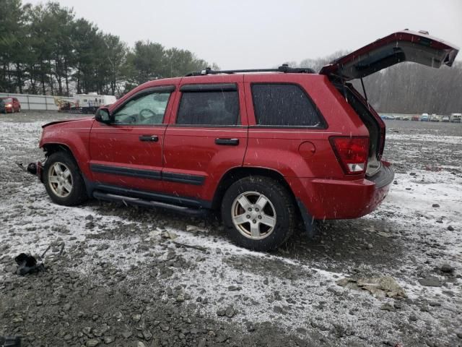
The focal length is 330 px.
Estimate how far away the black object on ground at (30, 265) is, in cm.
302.9
